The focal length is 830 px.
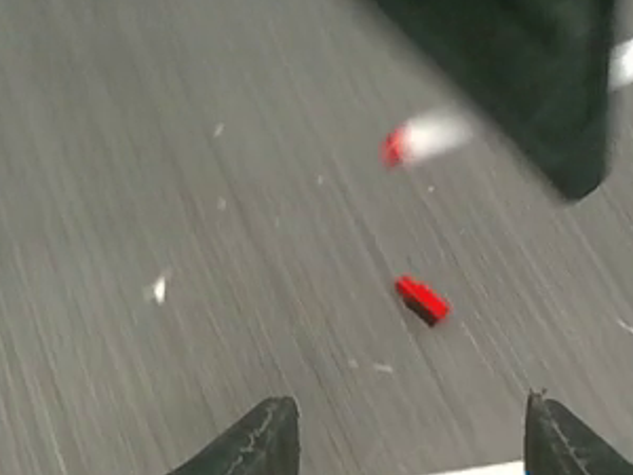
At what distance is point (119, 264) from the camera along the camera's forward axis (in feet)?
1.518

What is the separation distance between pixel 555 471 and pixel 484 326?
0.387 metres

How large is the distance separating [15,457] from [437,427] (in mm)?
210

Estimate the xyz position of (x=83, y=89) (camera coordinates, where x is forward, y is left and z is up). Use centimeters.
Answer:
(52.9, 13.9, 8.8)

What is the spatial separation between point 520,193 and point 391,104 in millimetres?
107

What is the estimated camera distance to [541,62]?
16.9 cm

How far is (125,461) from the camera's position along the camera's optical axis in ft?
1.316

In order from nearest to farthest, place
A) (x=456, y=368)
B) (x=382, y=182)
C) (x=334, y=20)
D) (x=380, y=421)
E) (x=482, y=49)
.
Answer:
(x=482, y=49) < (x=380, y=421) < (x=456, y=368) < (x=382, y=182) < (x=334, y=20)

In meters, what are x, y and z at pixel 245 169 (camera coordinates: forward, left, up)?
(0.519, 0.042, 0.040)

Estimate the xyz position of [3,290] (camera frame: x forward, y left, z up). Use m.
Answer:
(0.441, 0.158, -0.028)

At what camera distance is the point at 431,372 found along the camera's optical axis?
0.462 metres

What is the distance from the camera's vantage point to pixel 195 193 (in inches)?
19.71

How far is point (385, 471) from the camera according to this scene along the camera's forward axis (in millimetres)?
422

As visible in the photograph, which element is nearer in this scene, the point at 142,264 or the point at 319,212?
the point at 142,264

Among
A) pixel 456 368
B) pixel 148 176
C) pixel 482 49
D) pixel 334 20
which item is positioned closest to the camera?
pixel 482 49

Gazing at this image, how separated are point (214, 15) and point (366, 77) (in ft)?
0.362

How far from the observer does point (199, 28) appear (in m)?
0.580

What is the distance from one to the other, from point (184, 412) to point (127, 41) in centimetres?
25.9

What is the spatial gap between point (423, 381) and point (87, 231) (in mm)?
202

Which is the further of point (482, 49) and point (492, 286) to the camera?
point (492, 286)

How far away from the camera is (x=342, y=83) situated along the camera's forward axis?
1.904ft

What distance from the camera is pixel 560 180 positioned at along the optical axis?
0.592ft

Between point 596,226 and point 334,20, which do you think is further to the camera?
point 334,20
